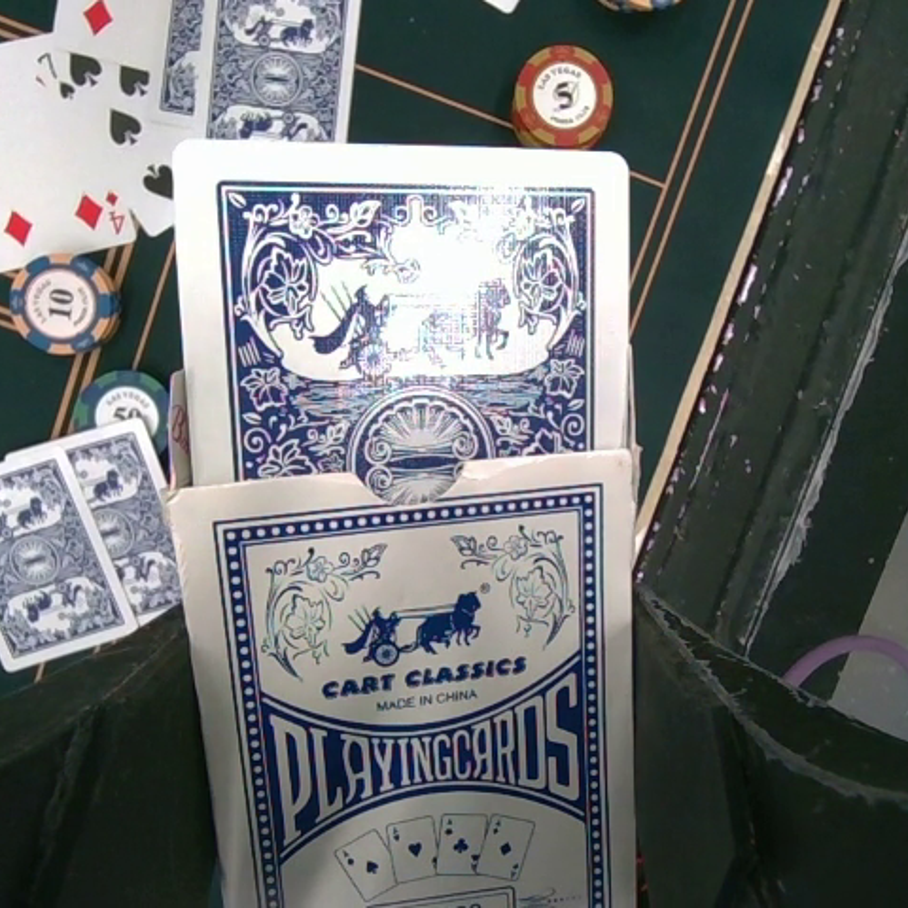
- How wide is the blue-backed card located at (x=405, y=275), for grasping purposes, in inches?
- approx. 2.4 in
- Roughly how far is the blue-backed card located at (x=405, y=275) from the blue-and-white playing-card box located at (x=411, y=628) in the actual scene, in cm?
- approx. 4.9 cm
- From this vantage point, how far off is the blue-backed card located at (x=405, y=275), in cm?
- approx. 10.9 cm
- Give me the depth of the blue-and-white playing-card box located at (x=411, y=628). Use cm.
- approx. 11.4 cm
